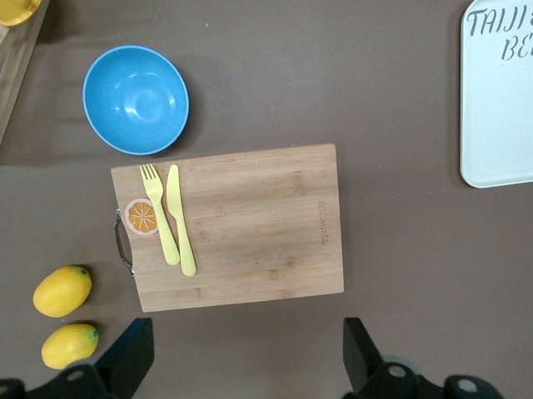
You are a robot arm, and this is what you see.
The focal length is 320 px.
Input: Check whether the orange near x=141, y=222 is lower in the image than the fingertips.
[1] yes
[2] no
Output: 2
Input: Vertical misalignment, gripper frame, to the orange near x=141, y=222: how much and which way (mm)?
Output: 5 mm up
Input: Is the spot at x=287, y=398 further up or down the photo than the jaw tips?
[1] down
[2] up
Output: 1
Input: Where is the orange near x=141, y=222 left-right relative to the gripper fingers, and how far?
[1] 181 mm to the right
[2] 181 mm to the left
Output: 2
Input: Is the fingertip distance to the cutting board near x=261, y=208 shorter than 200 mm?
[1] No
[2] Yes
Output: 1
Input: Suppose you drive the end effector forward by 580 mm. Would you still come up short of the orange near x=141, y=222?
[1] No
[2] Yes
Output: 1
